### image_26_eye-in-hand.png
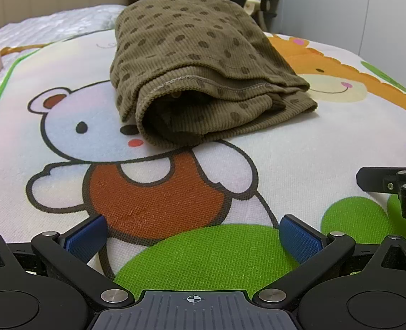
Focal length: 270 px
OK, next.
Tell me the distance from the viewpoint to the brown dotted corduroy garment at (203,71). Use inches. 8.3 inches
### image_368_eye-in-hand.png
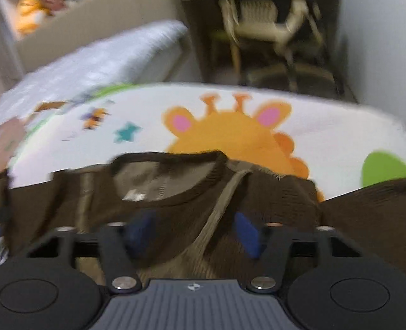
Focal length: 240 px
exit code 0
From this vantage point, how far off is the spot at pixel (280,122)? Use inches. 10.9 inches
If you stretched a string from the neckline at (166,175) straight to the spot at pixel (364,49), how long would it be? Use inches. 44.8 inches
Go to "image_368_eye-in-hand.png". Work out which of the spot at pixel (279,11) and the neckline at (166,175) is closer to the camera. The neckline at (166,175)
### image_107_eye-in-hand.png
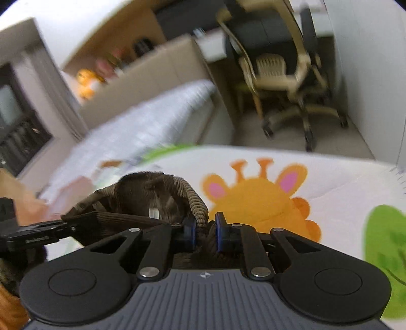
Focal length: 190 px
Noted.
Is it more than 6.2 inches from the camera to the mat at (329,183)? Yes
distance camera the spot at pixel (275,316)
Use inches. 1.5 inches
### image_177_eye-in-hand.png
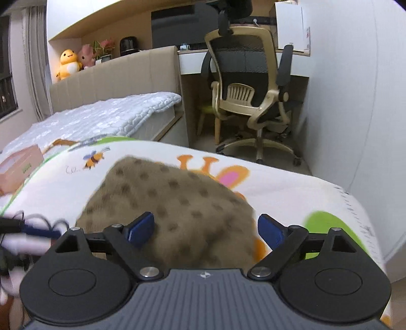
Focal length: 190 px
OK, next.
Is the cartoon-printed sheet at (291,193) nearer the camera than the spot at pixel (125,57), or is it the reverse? The cartoon-printed sheet at (291,193)
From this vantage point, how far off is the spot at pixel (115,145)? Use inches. 16.8 inches
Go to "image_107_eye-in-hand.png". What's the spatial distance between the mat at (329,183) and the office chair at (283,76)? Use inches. 32.6 inches
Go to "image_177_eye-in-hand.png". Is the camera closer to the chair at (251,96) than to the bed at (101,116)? No
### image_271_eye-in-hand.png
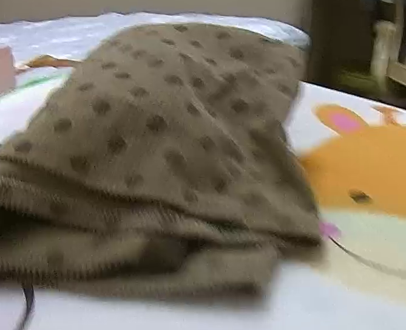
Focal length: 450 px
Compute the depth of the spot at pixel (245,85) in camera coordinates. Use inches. 11.4 inches
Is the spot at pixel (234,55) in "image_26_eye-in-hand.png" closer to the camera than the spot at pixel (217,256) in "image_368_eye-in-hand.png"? No
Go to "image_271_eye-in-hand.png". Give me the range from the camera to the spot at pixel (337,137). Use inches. 15.1 inches
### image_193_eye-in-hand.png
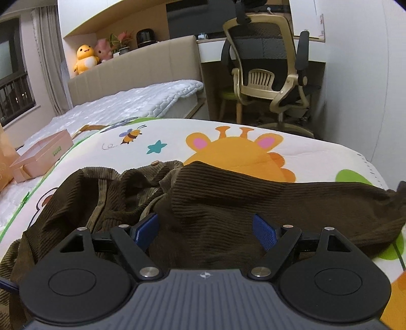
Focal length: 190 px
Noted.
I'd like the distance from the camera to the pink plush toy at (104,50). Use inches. 62.8 inches
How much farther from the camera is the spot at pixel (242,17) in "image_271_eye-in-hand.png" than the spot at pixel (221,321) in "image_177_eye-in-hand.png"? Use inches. 54.3 inches
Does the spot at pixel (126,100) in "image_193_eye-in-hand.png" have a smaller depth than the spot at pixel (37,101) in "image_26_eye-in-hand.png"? No
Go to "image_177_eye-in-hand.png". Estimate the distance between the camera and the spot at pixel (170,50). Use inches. 42.2 inches
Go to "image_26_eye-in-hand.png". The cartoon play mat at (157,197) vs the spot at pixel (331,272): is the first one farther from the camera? Yes
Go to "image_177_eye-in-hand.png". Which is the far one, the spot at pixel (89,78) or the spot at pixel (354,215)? The spot at pixel (89,78)
